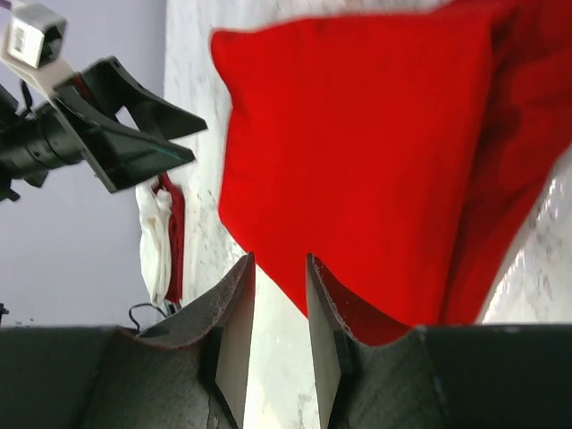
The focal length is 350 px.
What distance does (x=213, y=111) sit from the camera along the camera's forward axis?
1.600 ft

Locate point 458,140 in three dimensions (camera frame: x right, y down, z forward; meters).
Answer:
(0.081, -0.035, 0.161)

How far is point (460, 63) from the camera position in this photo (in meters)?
0.15

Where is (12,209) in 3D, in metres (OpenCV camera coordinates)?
(-0.596, -0.013, 0.758)

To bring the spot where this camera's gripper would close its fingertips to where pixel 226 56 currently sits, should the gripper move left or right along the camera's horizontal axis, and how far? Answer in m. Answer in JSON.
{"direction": "left", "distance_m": 0.046}

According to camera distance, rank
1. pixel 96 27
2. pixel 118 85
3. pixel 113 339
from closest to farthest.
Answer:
pixel 113 339 < pixel 118 85 < pixel 96 27

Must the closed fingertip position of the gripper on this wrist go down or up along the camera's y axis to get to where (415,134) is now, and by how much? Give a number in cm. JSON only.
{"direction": "up", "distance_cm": 6.3}

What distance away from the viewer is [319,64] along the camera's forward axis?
0.23 meters

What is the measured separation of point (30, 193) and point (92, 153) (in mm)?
590

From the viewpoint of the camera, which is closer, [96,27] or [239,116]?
[239,116]

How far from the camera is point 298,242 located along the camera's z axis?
0.886 feet

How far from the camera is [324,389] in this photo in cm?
8.3

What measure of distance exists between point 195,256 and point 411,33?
0.52 meters

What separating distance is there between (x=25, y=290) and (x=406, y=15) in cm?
100.6

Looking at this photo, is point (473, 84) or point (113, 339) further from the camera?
point (473, 84)

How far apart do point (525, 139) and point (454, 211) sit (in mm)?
42

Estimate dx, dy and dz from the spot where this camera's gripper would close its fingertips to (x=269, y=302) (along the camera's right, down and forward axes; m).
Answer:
(-0.014, 0.072, 0.223)

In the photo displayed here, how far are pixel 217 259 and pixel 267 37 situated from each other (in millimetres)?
333

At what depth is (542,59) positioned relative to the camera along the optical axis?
134 mm

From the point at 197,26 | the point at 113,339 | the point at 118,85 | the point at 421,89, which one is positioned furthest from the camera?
the point at 197,26

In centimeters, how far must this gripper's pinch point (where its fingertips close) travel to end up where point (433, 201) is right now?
8.7

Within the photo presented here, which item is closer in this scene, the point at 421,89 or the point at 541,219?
the point at 541,219

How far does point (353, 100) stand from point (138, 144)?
0.21m

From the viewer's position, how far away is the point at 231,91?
0.32m

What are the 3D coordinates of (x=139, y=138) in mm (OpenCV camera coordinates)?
(-132, -70, 318)

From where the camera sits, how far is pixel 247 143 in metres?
0.32

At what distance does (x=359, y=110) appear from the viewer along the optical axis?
211 millimetres
